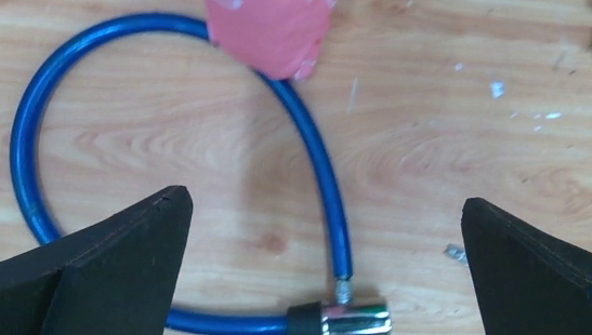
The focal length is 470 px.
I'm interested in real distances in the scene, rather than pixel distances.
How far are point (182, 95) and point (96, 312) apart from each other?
0.211 m

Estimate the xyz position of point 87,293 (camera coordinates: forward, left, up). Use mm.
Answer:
(91, 39, -24)

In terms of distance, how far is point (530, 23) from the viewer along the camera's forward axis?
0.947 ft

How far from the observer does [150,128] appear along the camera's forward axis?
29.2 cm

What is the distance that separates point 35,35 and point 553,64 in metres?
0.326

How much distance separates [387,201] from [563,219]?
4.61 inches

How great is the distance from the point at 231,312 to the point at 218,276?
24mm

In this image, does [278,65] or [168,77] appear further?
[168,77]

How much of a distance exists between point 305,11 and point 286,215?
0.142m

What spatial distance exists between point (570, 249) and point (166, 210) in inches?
3.97

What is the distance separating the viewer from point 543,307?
91 mm

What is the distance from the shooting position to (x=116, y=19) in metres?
0.284

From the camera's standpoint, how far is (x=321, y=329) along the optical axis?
0.905ft

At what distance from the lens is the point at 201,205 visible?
11.59 inches

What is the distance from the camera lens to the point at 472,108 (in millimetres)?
291

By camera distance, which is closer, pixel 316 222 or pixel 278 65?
pixel 278 65

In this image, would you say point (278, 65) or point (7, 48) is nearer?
point (278, 65)

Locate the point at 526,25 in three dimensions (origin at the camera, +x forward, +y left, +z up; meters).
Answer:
(0.289, -0.150, 0.092)

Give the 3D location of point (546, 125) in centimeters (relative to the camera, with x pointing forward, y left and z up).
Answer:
(29.2, -16.3, 2.7)

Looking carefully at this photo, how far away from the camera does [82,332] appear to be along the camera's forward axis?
0.296 feet

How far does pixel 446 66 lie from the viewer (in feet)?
0.952
